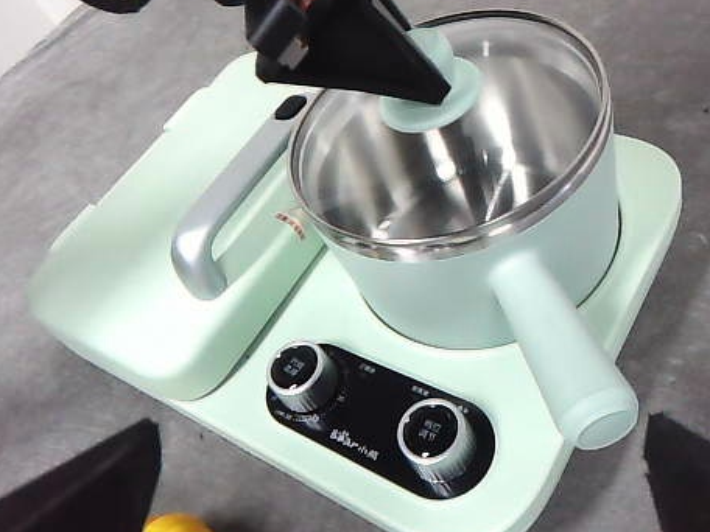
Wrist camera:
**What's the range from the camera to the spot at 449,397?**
34.5 centimetres

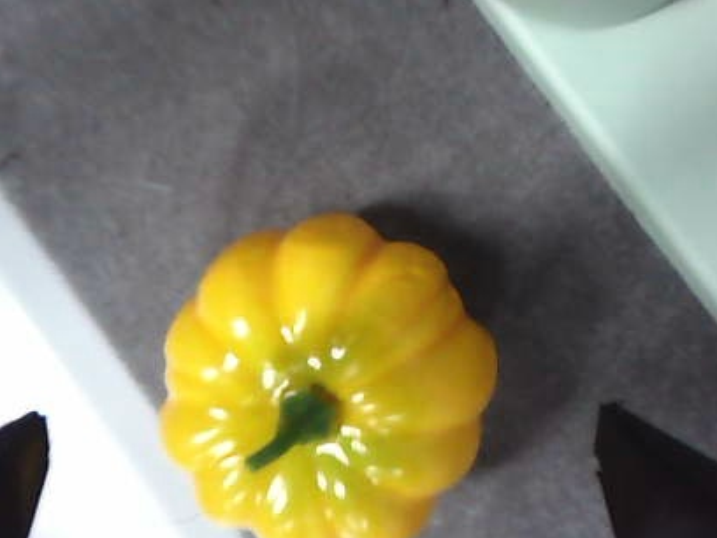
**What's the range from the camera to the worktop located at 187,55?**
23.0 centimetres

